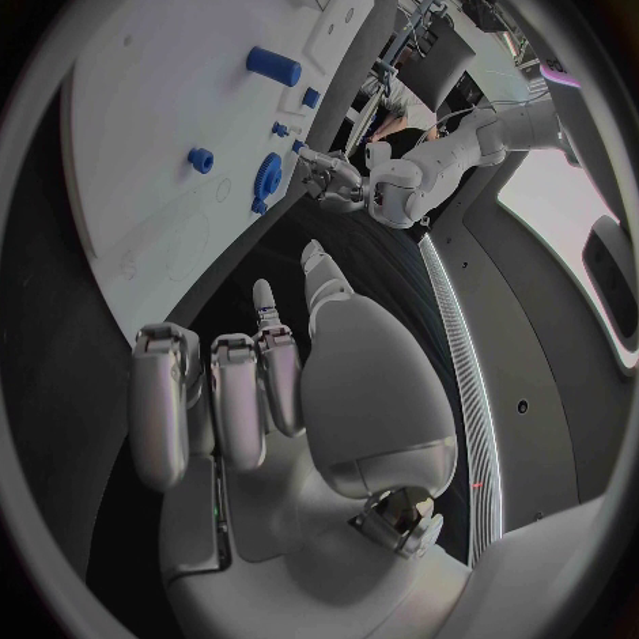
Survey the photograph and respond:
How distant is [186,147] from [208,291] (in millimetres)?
219

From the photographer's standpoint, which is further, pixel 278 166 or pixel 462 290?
pixel 462 290

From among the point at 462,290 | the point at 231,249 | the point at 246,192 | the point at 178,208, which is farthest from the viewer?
the point at 462,290

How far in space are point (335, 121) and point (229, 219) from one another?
48.9 centimetres

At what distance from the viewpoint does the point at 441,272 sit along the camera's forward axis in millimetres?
1966

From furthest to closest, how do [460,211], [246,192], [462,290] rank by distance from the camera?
1. [460,211]
2. [462,290]
3. [246,192]

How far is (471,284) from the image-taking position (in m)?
1.568

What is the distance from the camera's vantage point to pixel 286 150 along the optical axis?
0.840 ft

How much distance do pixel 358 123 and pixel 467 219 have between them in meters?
1.924

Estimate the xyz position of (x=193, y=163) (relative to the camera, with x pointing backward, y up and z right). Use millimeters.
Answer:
(-86, 82, -82)

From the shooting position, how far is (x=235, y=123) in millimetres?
113

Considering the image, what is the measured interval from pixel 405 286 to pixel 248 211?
1523mm

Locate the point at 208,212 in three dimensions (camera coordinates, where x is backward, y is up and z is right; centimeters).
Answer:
(-15.6, 8.9, -11.4)

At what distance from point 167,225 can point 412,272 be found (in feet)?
6.646

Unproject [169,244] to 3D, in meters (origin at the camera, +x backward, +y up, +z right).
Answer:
(-0.119, 0.052, -0.127)

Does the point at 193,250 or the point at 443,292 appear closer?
the point at 193,250

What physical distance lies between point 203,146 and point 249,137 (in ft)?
0.245

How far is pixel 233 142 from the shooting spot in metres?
0.126

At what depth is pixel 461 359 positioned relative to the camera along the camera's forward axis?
1295mm

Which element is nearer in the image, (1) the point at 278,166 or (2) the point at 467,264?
(1) the point at 278,166

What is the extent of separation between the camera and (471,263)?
5.460 feet

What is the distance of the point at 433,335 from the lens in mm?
1372

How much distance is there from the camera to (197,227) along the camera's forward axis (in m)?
0.150
